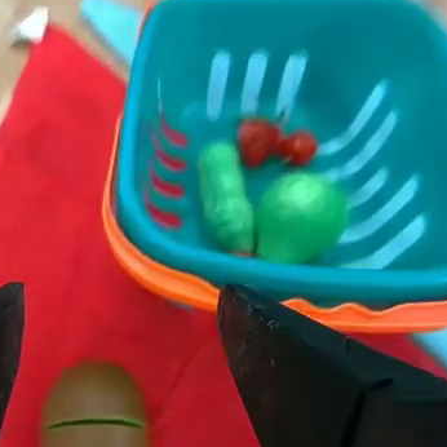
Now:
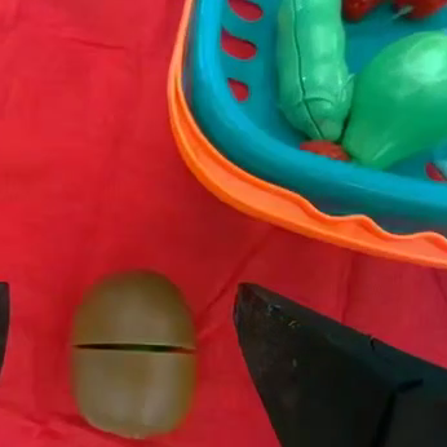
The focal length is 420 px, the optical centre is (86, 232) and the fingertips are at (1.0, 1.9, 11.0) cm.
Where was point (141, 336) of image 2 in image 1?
[103, 412]
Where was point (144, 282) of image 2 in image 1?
[103, 369]
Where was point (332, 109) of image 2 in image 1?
[241, 228]
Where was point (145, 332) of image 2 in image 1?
[106, 408]
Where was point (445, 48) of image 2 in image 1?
[304, 183]
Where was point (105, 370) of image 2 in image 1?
[73, 443]
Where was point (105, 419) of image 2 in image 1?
out of view
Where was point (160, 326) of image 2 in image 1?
[115, 402]
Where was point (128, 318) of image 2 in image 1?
[92, 397]
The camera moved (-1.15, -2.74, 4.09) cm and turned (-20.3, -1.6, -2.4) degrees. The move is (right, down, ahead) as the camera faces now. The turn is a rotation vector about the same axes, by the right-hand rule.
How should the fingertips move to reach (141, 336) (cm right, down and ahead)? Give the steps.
Same point in image 1: (103, 412)
Lens distortion: small
Without the rotation = (103, 412) rotated by (20.3, 1.6, 2.4) degrees = (109, 254)
Shift in y = 254 - 336 = -82 px
Pixels from centre = 254 - 232 = 22 px
Depth = (focal length · move down - pixels from centre · move ahead) / shift = (420 · (-2.74) - 22 · 4.09) / (-82) = (-1150.8 - 89.98) / (-82) = -1240.78 / (-82) = 15.1 cm
Right of the camera = (x - centre x) · depth / focal length = (141 - 86) · 15.1 / 420 = 2.0 cm
Down from the camera = (y - centre y) · depth / focal length = (336 - 232) · 15.1 / 420 = 3.7 cm
From the fingertips = (right, down, depth) - fingertips = (2.0, 3.7, 15.1) - (1.0, 1.9, 11.0) = (1.0, 1.8, 4.1) cm
Between the fingers? no
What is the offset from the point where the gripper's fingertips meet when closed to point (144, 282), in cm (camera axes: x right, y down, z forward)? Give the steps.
Same point in image 1: (103, 369)
Lens distortion: small
Without the rotation = (103, 369) rotated by (20.3, 1.6, 2.4) degrees = (111, 217)
Shift in y = 217 - 282 = -65 px
Pixels from centre = 217 - 232 = -15 px
Depth = (focal length · move down - pixels from centre · move ahead) / shift = (420 · (-2.74) - (-15) · 4.09) / (-65) = (-1150.8 - (-61.35)) / (-65) = -1089.45 / (-65) = 16.8 cm
Right of the camera = (x - centre x) · depth / focal length = (144 - 86) · 16.8 / 420 = 2.3 cm
Down from the camera = (y - centre y) · depth / focal length = (282 - 232) · 16.8 / 420 = 2.0 cm
From the fingertips = (right, down, depth) - fingertips = (2.3, 2.0, 16.8) - (1.0, 1.9, 11.0) = (1.3, 0.1, 5.8) cm
Between the fingers? no
